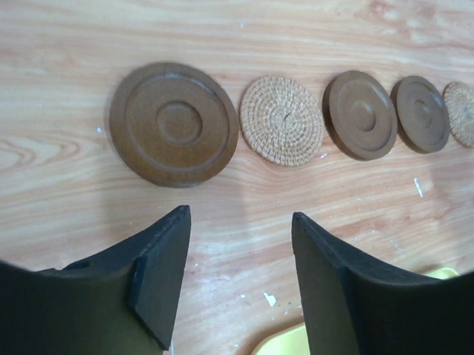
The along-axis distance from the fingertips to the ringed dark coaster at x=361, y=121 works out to 19.3 cm.
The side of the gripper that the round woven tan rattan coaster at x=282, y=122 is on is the right.
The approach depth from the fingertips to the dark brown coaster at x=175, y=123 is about 11.3 cm.
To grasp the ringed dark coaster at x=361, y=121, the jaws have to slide right.
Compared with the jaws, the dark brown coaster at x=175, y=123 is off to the left.
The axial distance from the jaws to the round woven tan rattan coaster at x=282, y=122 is 15.4 cm.
